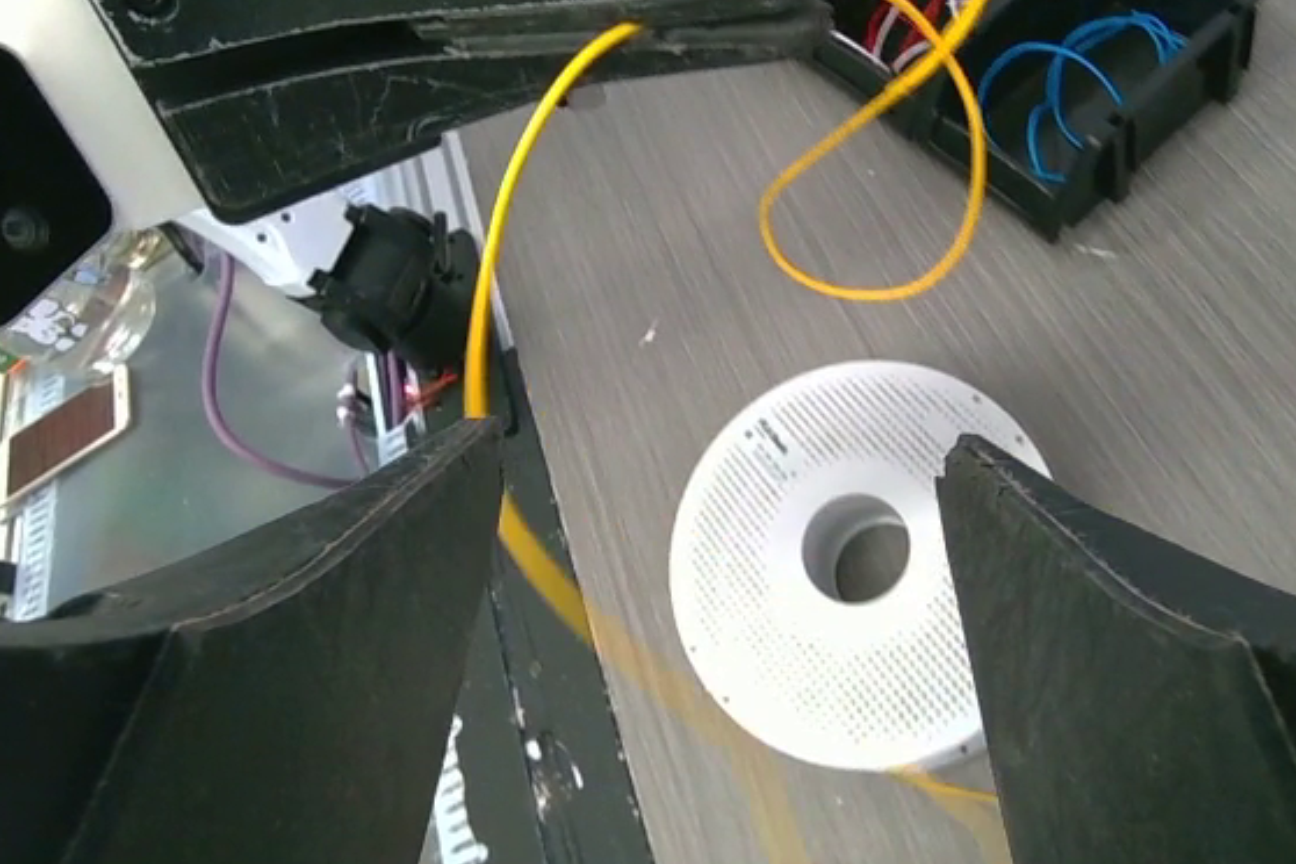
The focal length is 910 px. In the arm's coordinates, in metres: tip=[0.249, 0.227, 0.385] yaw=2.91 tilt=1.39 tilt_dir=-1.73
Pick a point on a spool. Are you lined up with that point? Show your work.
Spool: at (811, 586)
Spot straight below the gripper: (988, 706)
Gap right in the picture ≈ -0.071 m
Gap up in the picture ≈ 0.050 m
Picture right, in the arm's axes = (cos(yaw), sin(yaw)) = (cos(2.91), sin(2.91)) = (-0.973, 0.230)
Picture up, in the arm's axes = (-sin(yaw), cos(yaw)) = (-0.230, -0.973)
Move = gap right × picture right + gap up × picture up = -0.071 × (-0.973, 0.230) + 0.050 × (-0.230, -0.973) = (0.058, -0.065) m
New position = tip + move = (0.249, 0.227) + (0.058, -0.065) = (0.307, 0.162) m
Distance to move = √(0.058² + (-0.065)²) = 0.087 m
Lined up (within 0.02 m)? 0.087 ≥ 0.02, so no
